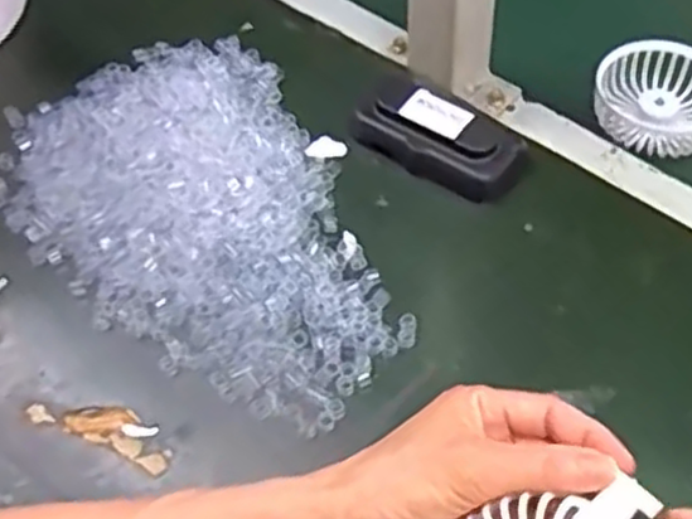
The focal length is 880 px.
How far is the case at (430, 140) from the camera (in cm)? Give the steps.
Edge pixels: (363, 103), (520, 175)
Physical size ≈ 10.6 cm
Apparent size = sqrt((520 - 363)^2 + (175 - 103)^2) = 173 px
Depth = focal length * physical size / apparent size = 880 * 10.6 / 173 = 53.9 cm
